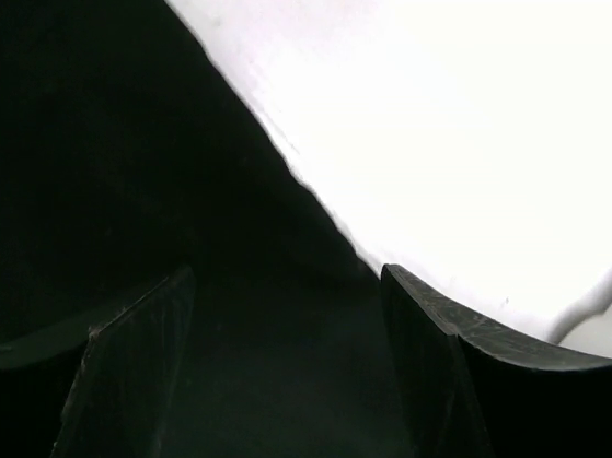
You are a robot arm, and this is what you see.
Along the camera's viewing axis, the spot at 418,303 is 10 cm out.
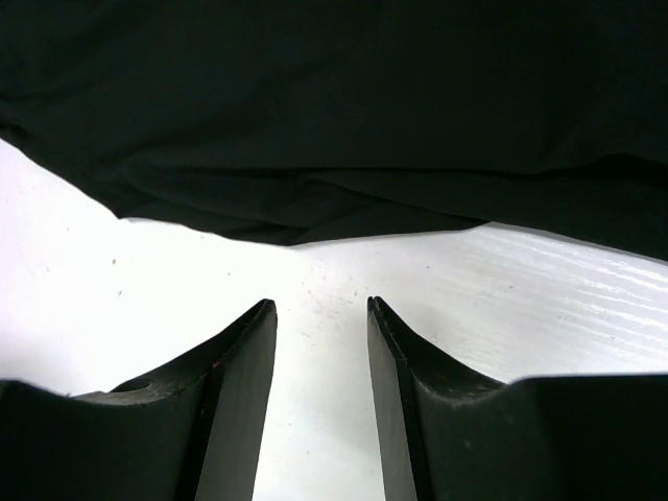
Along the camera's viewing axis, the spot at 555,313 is 19 cm out.
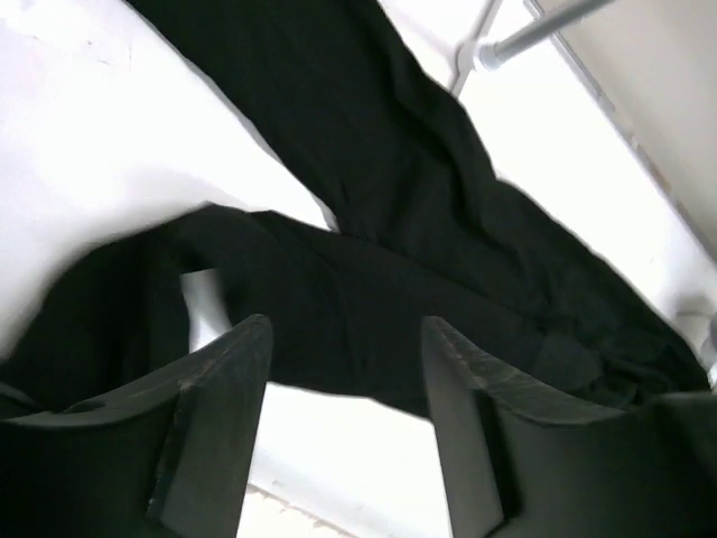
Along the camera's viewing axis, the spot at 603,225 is 68 cm out.
